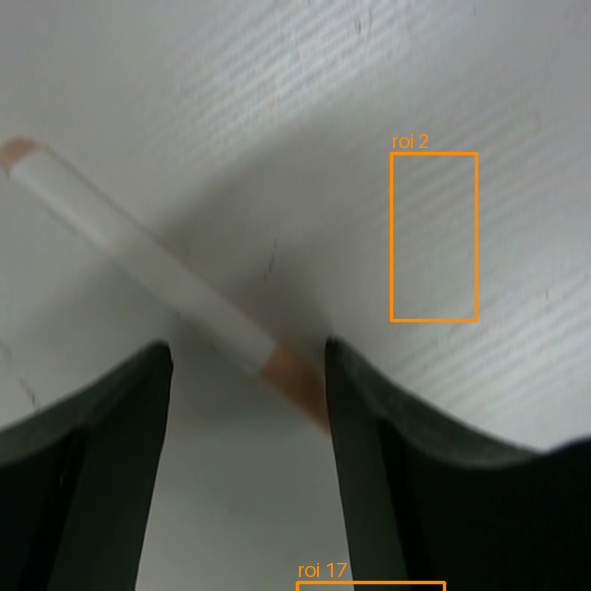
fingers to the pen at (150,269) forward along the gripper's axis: 0.018 metres
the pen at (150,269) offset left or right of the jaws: left: 0.028 metres
